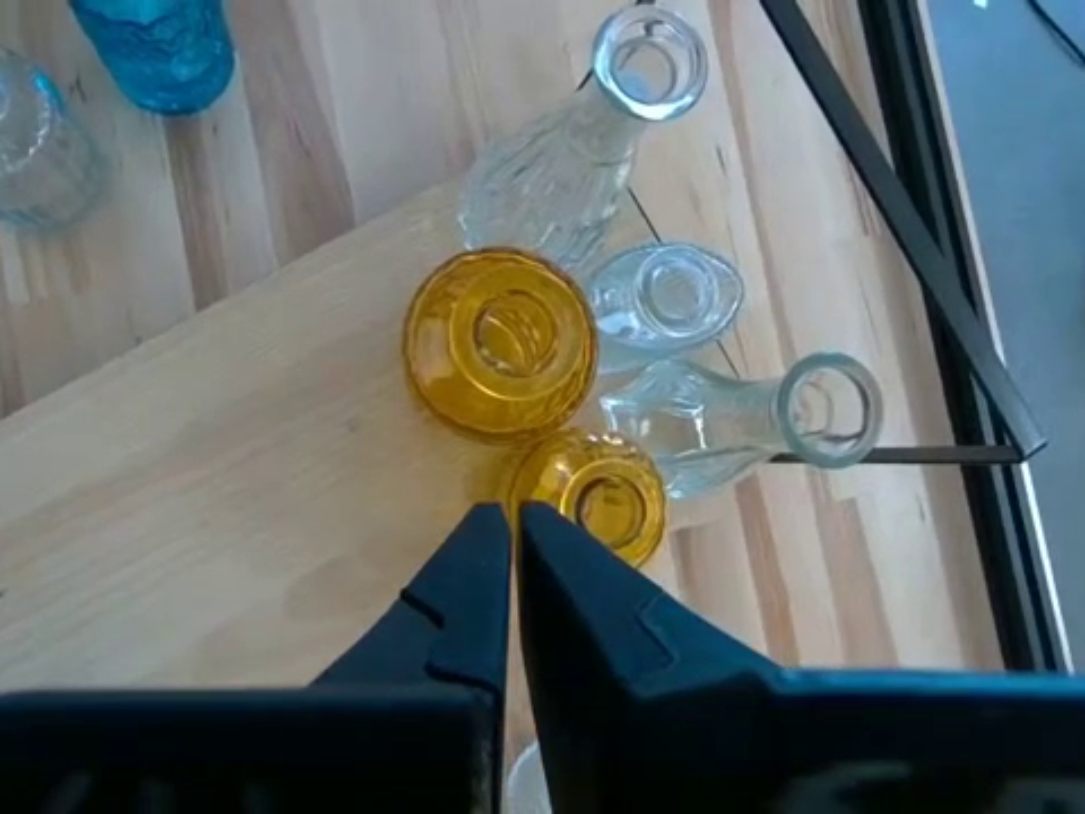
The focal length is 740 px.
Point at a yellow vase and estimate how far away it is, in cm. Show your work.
Position in the image: (500, 338)
Edges: (499, 249), (499, 442)
Span in the image = 442 − 249 = 193 px
True span ≈ 6.9 cm
Distance = focal length × true span / span in the image = 740 × 6.9 / 193 = 26.5 cm
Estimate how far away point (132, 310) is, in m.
0.366
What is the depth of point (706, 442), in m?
0.289
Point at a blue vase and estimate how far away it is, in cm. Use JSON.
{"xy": [159, 37], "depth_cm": 31.0}
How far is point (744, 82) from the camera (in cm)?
42.1
